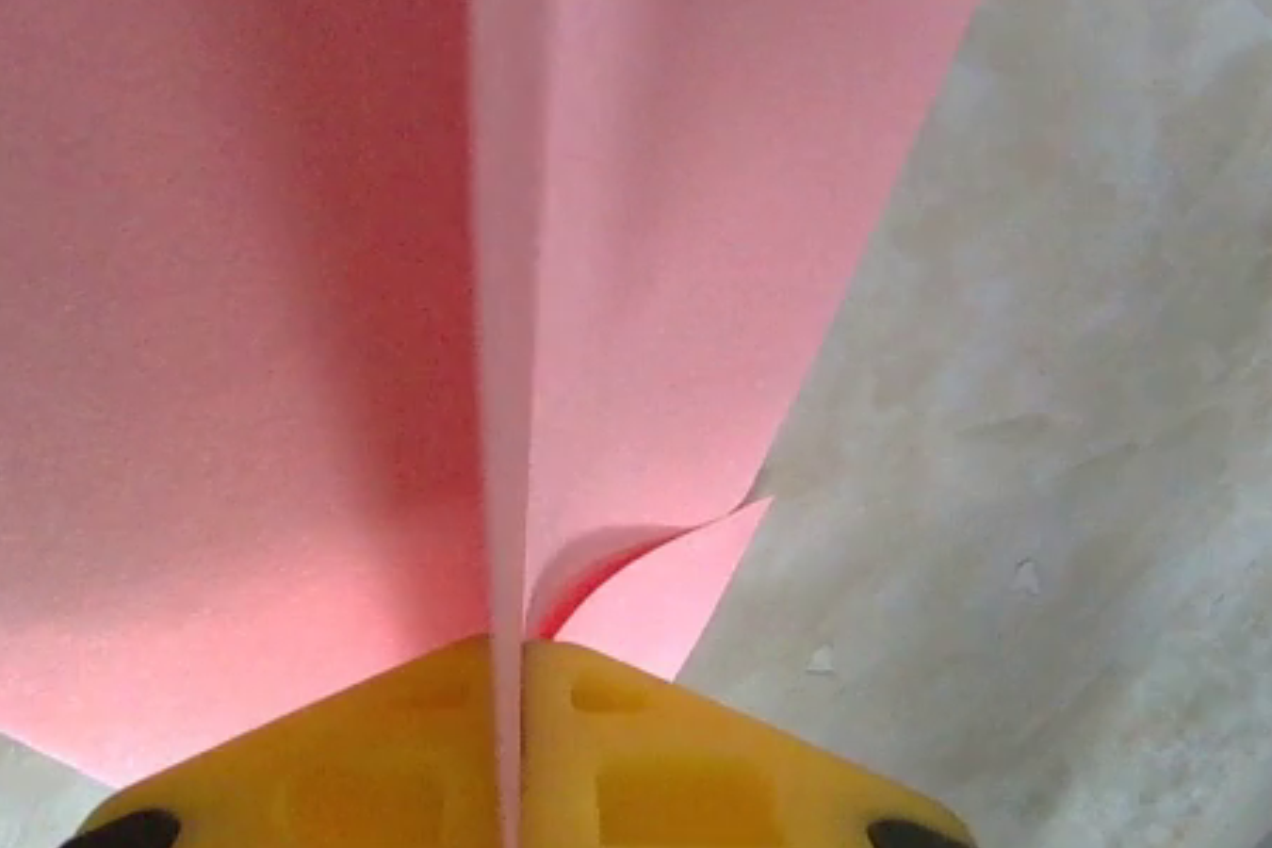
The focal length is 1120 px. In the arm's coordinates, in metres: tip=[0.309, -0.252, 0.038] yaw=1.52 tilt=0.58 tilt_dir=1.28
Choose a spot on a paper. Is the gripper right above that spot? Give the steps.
Paper: pixel (210, 108)
Going straight down, the gripper lands at: (403, 536)
Offset right in the picture ≈ -0.011 m
Offset up in the picture ≈ 0.047 m
Picture right, in the arm's axes = (cos(yaw), sin(yaw)) = (cos(1.52), sin(1.52)) = (0.051, 0.999)
Picture up, in the arm's axes = (-sin(yaw), cos(yaw)) = (-0.999, 0.051)
Move = offset right × picture right + offset up × picture up = -0.011 × (0.051, 0.999) + 0.047 × (-0.999, 0.051) = (-0.048, -0.009) m
Goal = tip + move = (0.309, -0.252) + (-0.048, -0.009) = (0.261, -0.261) m
Distance to move = √((-0.048)² + (-0.009)²) = 0.049 m
Lined up (within 0.02 m)? 0.049 ≥ 0.02, so no
